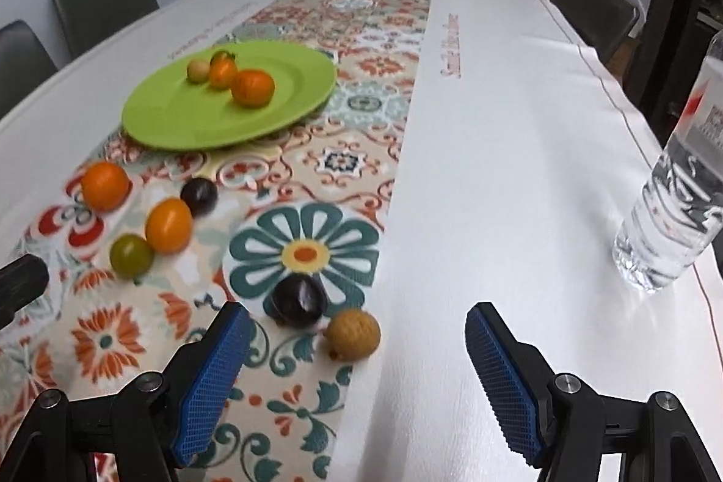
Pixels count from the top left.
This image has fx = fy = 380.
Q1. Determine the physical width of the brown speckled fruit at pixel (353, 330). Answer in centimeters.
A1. Somewhere near 2.4 centimeters.

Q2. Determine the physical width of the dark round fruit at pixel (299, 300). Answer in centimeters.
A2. Somewhere near 2.9 centimeters.

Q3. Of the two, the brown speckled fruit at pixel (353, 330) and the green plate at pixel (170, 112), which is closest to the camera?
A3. The brown speckled fruit is closer.

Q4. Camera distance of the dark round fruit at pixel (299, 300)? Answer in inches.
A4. About 7.0 inches.

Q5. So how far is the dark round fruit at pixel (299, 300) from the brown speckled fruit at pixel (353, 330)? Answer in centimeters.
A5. Around 3.3 centimeters.

